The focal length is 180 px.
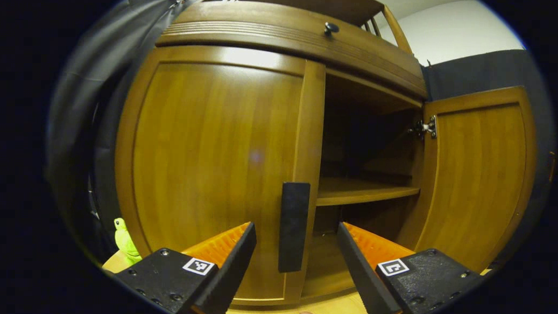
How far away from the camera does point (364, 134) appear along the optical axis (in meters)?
0.474

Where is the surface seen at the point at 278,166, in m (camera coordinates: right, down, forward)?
(-0.001, 0.013, 0.199)

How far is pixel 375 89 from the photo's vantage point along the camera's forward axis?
0.783ft

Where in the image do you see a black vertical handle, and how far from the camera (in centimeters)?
[294, 225], 17.6 centimeters

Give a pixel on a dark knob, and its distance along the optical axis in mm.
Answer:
[331,28], 194 mm

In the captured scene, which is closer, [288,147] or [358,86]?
[288,147]

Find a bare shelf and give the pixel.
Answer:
[364, 190]

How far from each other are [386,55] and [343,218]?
612 millimetres

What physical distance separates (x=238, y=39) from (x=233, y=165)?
7.47 inches

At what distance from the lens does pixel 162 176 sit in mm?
168

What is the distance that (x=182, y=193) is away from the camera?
174mm

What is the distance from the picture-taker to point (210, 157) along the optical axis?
0.181m

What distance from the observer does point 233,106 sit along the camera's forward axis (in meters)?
0.184

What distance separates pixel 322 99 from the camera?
209 millimetres

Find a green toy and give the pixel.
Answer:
(126, 242)

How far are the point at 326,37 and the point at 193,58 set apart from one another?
0.206 m

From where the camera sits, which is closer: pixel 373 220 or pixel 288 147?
pixel 288 147

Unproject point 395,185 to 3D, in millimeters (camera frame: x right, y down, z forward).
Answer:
(271, 80, 333)

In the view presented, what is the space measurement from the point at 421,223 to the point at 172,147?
1.495 feet

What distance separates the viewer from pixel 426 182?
250mm

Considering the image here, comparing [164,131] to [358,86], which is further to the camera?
[358,86]
